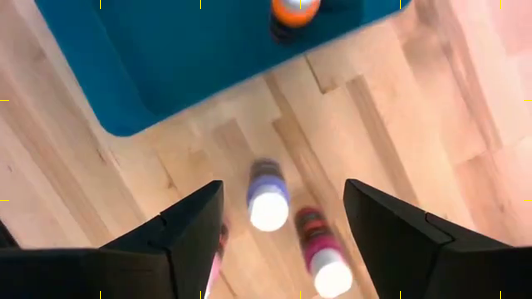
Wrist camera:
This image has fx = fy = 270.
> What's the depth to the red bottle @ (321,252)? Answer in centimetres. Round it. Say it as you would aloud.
Twenty-one centimetres.
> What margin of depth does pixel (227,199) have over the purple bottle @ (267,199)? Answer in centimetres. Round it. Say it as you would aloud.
Ten centimetres.
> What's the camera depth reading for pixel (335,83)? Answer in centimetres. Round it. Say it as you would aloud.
Twenty-seven centimetres.
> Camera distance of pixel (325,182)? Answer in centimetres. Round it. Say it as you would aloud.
Twenty-eight centimetres.
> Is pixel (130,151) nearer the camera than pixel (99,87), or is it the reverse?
Pixel (99,87).
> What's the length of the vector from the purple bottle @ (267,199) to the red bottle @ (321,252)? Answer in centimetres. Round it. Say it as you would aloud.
Seven centimetres.
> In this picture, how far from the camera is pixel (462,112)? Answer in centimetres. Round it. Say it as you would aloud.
Twenty-seven centimetres.
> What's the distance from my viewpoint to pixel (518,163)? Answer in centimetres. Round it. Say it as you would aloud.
Twenty-eight centimetres.
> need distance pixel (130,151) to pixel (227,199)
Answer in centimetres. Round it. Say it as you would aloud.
Eleven centimetres.
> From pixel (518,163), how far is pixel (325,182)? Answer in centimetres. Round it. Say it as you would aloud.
Twenty centimetres.
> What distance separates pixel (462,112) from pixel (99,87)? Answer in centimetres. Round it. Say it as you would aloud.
Thirty-four centimetres.
